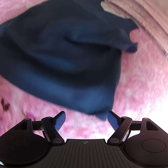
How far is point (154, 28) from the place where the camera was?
403 mm

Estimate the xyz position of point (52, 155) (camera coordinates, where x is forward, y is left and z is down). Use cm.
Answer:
(4.0, 1.8, 3.9)

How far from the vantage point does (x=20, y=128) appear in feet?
0.218

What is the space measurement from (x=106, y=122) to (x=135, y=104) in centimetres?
12.2

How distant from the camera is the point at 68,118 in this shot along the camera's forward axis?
19.8cm

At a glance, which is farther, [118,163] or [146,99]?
[146,99]

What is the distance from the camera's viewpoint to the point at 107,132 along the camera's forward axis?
0.698ft

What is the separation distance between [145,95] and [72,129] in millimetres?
271

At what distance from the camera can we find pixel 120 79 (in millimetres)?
276

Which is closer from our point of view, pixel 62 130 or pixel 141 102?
pixel 62 130

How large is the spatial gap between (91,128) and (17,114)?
0.201 m

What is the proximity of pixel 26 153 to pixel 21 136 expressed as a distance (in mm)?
19

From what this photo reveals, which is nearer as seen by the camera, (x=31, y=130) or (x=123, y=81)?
(x=31, y=130)

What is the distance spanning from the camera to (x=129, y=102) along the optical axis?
261 millimetres

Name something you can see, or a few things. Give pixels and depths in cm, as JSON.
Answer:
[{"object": "folded pinkish cloth", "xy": [150, 23], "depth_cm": 40.1}]

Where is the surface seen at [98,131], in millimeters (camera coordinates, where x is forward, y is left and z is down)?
(208, -34, 111)

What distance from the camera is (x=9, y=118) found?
20.0 centimetres

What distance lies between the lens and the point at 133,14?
44.4cm
